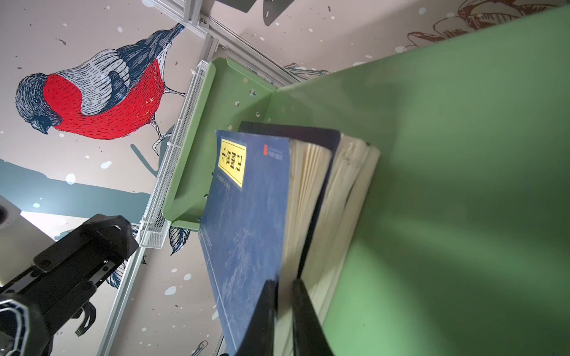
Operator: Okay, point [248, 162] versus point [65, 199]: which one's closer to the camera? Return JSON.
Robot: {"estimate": "point [248, 162]"}
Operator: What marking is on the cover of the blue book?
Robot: A yellow label with dark characters
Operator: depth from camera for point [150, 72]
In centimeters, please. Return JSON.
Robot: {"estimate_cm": 51.4}
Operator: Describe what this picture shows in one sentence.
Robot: Seen at a tilt, a few books lean against a green surface near a robot's gripper, with a wall behind them decorated with a large red and dark blue bird.
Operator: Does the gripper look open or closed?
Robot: The gripper's two dark fingers look slightly open, with a narrow gap between them.
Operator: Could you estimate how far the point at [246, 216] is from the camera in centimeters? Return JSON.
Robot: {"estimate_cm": 13.6}
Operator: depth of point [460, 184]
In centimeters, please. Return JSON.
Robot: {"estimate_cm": 8.2}
